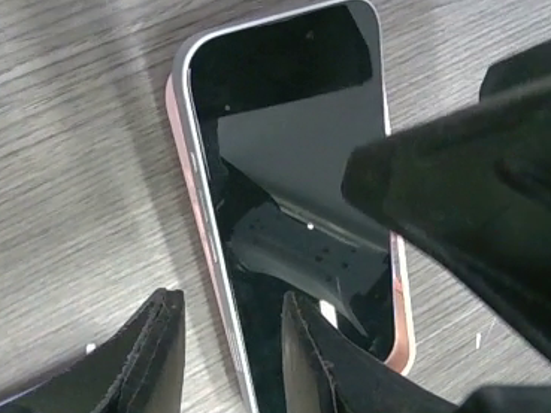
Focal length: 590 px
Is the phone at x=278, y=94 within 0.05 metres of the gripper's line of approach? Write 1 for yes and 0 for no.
1

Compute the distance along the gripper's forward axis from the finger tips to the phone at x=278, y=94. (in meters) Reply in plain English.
To be level with the phone at x=278, y=94, the gripper must still advance 0.062 metres.

